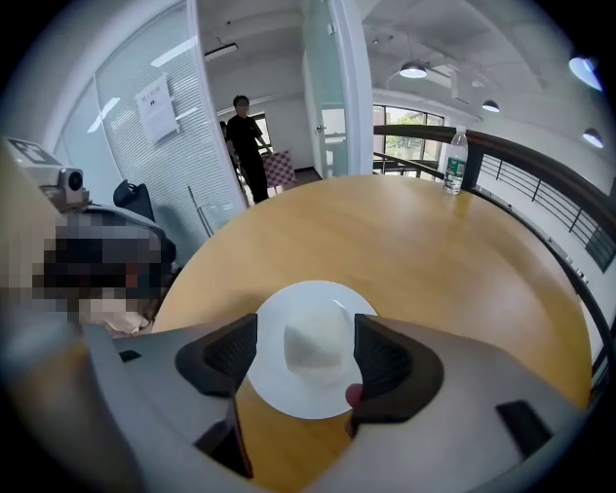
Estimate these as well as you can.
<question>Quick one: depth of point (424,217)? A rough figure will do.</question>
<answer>It's about 29 cm away.</answer>
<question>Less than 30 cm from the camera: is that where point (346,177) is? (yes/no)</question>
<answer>no</answer>
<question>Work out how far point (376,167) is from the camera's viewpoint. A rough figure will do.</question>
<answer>It's about 384 cm away.</answer>
